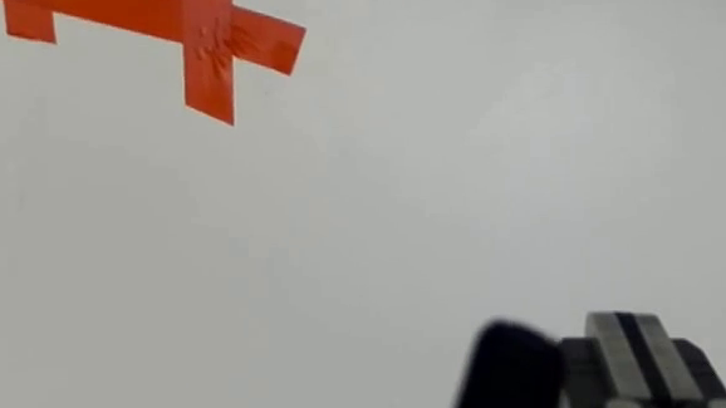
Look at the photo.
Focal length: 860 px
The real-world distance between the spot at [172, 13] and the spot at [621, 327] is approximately 8.4 in.
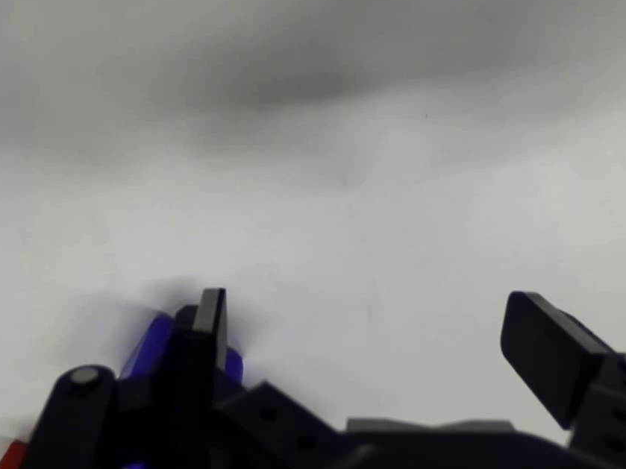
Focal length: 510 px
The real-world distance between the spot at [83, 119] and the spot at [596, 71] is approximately 8.3 in.
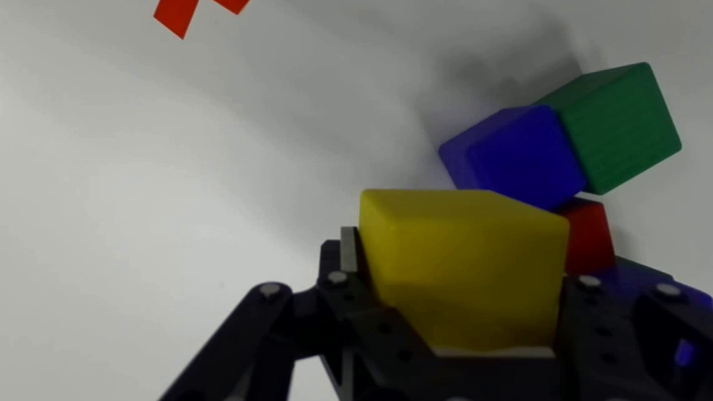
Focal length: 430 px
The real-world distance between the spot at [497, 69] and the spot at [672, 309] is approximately 7.0 in.
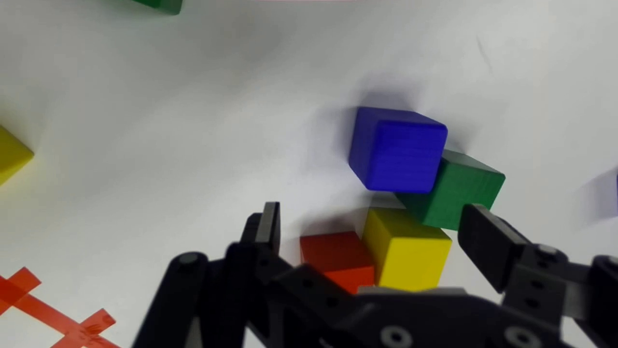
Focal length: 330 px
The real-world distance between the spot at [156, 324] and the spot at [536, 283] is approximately 4.0 in.
